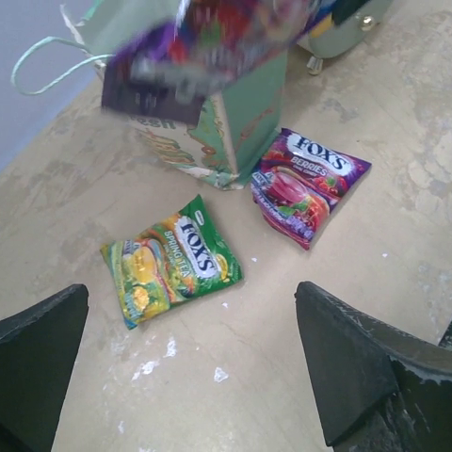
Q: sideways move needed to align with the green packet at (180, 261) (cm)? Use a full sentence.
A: The left/right gap between the gripper fingers and the green packet at (180, 261) measures 3.0 cm left.
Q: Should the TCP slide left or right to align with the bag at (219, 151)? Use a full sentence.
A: Aligning the TCP with the bag at (219, 151) requires a shift to the right.
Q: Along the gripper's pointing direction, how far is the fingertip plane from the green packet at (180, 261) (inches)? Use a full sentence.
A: The approach-axis offset between the TCP and the green packet at (180, 261) is 8.3 in.
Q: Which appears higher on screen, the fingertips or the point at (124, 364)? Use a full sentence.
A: The fingertips are higher in the image.
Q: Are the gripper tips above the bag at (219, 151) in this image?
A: No.
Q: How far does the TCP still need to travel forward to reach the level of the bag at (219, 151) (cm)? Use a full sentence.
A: Moving straight along its axis, the tool tip reaches the level of the bag at (219, 151) after 29.7 cm.
